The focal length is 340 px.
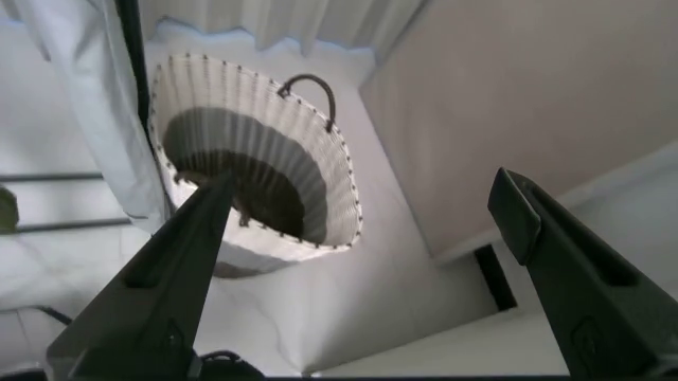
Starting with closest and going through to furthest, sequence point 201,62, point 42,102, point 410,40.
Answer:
point 201,62 < point 42,102 < point 410,40

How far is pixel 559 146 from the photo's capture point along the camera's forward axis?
0.867 meters

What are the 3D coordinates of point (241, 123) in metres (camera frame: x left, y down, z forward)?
(0.244, -0.171, 0.887)

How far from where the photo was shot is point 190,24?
1.254m

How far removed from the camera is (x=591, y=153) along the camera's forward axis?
806mm

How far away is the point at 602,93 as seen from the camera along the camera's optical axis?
0.777 metres

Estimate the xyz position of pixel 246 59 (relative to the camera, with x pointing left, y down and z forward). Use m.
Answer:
(0.352, -0.512, 1.350)

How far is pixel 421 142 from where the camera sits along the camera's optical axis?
50.61 inches

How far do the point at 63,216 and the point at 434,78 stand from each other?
3.951 ft

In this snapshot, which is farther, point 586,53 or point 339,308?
point 339,308

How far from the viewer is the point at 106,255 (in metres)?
0.887

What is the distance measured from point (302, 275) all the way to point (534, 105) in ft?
2.708

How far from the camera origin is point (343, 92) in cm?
152.2

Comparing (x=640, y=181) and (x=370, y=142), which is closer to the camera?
(x=640, y=181)

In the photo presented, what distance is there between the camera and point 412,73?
1.301 meters

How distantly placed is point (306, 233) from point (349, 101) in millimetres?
788

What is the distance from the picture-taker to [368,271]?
1.167 m

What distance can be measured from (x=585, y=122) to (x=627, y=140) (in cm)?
9.7

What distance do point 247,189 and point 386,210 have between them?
1.814 ft

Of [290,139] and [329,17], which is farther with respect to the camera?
[329,17]

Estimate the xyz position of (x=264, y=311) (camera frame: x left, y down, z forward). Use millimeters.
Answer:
(204, 352, 978)

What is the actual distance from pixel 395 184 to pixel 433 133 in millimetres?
264

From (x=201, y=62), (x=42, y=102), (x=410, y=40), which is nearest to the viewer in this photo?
(x=201, y=62)
